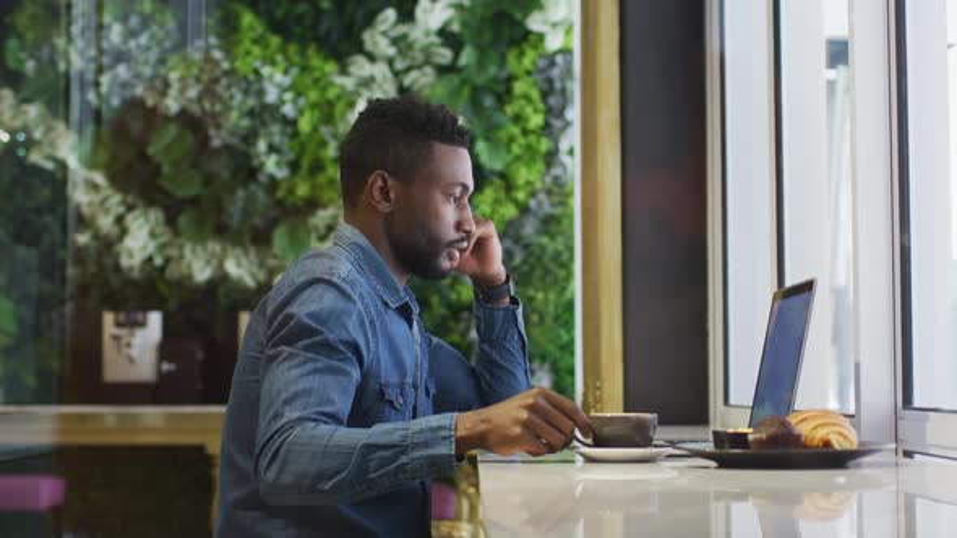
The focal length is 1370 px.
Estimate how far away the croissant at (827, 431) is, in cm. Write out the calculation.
Edges: (793, 427), (854, 427)
Physical size ≈ 9.4 cm
Apparent size = 854 - 793 = 61 px
Distance = focal length * physical size / apparent size = 1370 * 9.4 / 61 = 211.1 cm
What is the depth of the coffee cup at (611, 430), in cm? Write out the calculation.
Edges: (576, 434), (656, 433)
Physical size ≈ 12.3 cm
Apparent size = sqrt((656 - 576)^2 + (434 - 433)^2) = 80 px
Distance = focal length * physical size / apparent size = 1370 * 12.3 / 80 = 210.6 cm
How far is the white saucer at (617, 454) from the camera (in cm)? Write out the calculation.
Edges: (575, 450), (671, 453)
Physical size ≈ 14.7 cm
Apparent size = sqrt((671 - 575)^2 + (453 - 450)^2) = 96 px
Distance = focal length * physical size / apparent size = 1370 * 14.7 / 96 = 209.8 cm
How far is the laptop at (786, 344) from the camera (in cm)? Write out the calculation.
Edges: (795, 284), (769, 418)
Physical size ≈ 22.5 cm
Apparent size = sqrt((795 - 769)^2 + (418 - 284)^2) = 136 px
Distance = focal length * physical size / apparent size = 1370 * 22.5 / 136 = 226.7 cm
